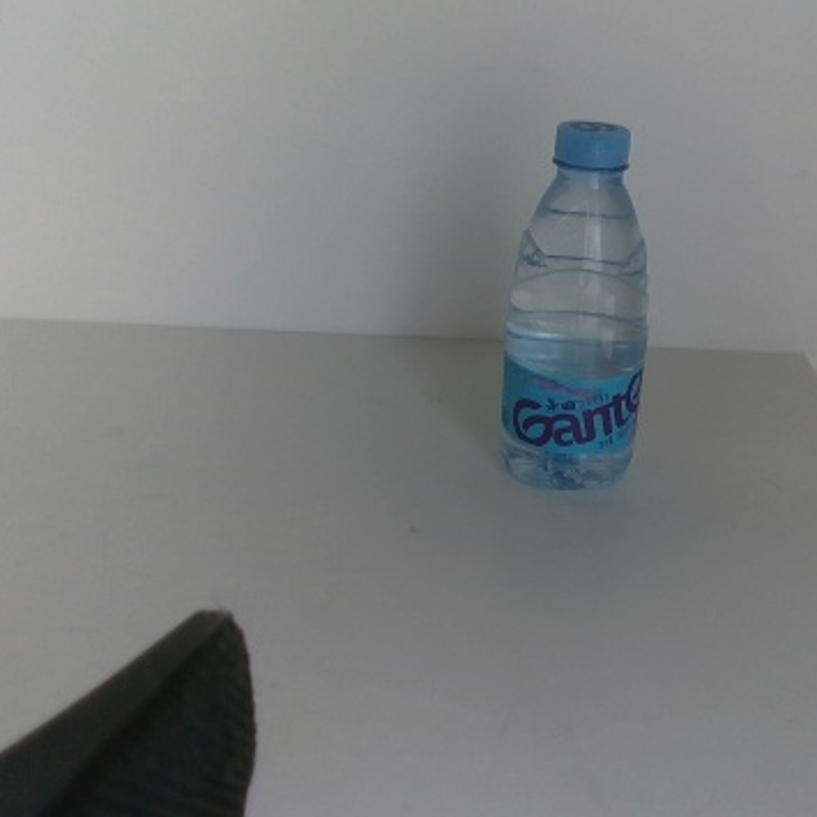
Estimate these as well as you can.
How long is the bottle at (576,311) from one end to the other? Roughly 17.0 cm
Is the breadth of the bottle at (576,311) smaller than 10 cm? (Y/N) Y
